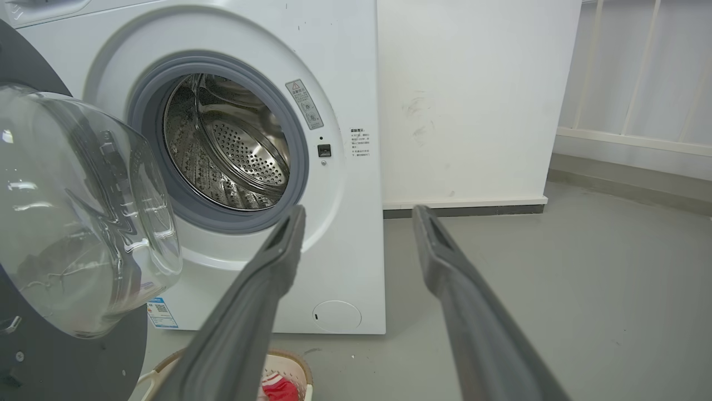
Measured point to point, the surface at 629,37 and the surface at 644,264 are 0.968 metres apart.
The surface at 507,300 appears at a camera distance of 0.752 metres.
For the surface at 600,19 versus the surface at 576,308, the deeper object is the surface at 600,19.
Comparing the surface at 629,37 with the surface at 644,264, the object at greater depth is the surface at 629,37.
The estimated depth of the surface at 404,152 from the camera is 1.067 metres.
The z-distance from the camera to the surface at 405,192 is 1.140 metres.
